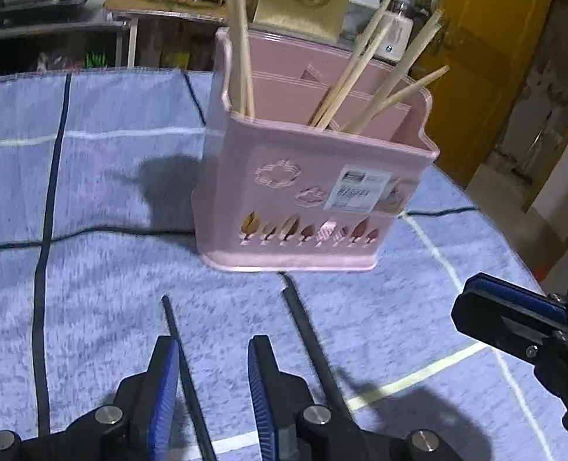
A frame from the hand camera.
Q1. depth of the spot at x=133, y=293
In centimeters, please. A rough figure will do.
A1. 20 centimeters, roughly.

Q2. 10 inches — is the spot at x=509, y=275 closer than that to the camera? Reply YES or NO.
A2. NO

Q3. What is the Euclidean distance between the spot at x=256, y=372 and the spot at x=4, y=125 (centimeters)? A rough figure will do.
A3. Around 38 centimeters.

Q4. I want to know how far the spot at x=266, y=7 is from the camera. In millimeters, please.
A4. The depth is 1001 millimeters.

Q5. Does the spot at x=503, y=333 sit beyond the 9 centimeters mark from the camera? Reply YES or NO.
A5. YES

